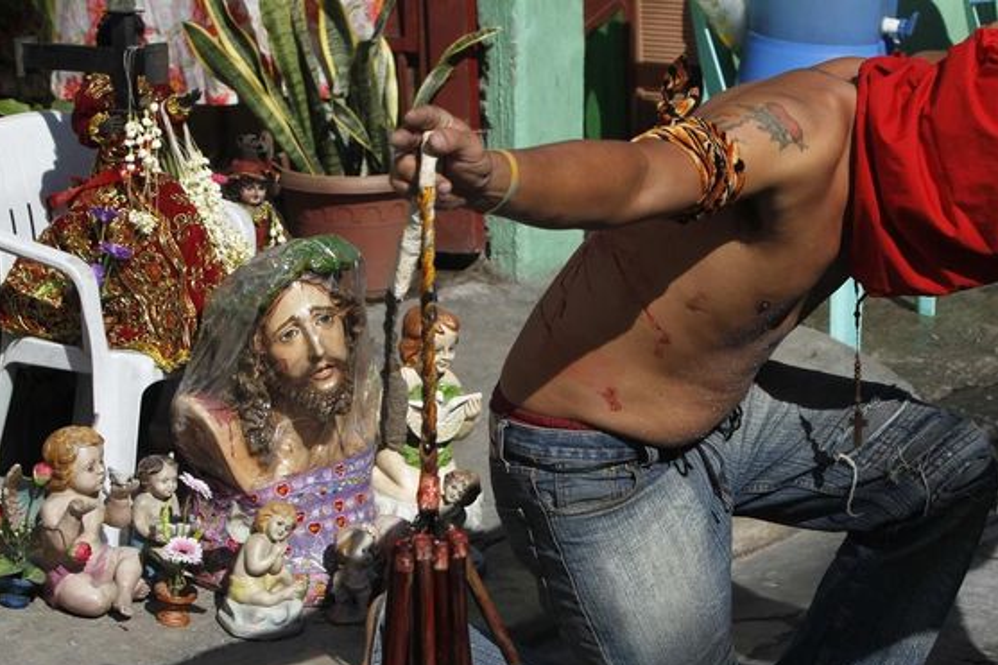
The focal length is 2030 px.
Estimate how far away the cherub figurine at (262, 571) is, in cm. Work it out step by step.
Opposite edges: (289, 503), (244, 640)
Real size ≈ 32.6 cm
Size in the image = √((289 - 244)² + (640 - 503)²) = 144 px
Depth = focal length · real size / size in the image = 2030 · 32.6 / 144 = 459.6 cm
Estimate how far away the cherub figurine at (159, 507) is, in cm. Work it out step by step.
Opposite edges: (154, 454), (154, 546)
Real size ≈ 21.4 cm
Size in the image = 546 - 454 = 92 px
Depth = focal length · real size / size in the image = 2030 · 21.4 / 92 = 472.2 cm
